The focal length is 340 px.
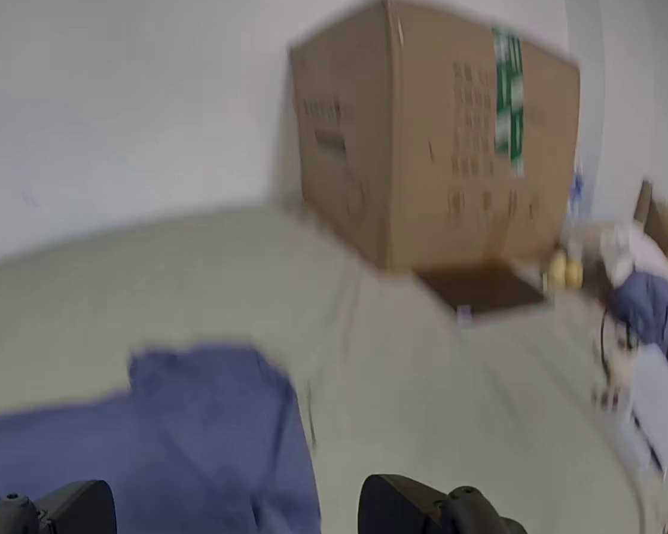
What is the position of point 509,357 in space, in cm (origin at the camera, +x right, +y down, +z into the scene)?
(27.8, 12.3, 48.0)

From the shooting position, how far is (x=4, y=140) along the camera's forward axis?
0.68 metres

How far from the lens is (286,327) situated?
509 mm

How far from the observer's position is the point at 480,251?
2.386ft

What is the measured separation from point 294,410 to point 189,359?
6.13 inches

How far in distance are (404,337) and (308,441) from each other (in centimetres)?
23.3

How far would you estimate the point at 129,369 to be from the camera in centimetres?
38.3

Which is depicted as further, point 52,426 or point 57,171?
point 57,171

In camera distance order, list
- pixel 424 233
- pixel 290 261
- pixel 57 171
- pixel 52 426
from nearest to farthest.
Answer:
pixel 52 426, pixel 424 233, pixel 290 261, pixel 57 171

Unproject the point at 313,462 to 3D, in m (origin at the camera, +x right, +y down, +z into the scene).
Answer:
(-0.013, 0.196, 0.307)

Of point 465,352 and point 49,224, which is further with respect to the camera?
point 49,224

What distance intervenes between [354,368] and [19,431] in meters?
0.45

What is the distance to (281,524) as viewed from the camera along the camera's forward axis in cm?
23.5

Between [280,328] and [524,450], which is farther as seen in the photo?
[280,328]

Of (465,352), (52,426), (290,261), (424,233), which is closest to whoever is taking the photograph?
(52,426)

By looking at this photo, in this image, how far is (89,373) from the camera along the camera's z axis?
1.225 ft

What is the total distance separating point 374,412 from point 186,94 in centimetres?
100.1

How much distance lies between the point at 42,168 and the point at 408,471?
4.003ft

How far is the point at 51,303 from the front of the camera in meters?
0.53

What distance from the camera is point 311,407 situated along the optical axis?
1.221 ft

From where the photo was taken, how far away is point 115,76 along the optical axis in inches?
30.88

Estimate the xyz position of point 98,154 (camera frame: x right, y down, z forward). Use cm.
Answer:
(-69.3, -38.9, 85.4)

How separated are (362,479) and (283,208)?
89.4 centimetres
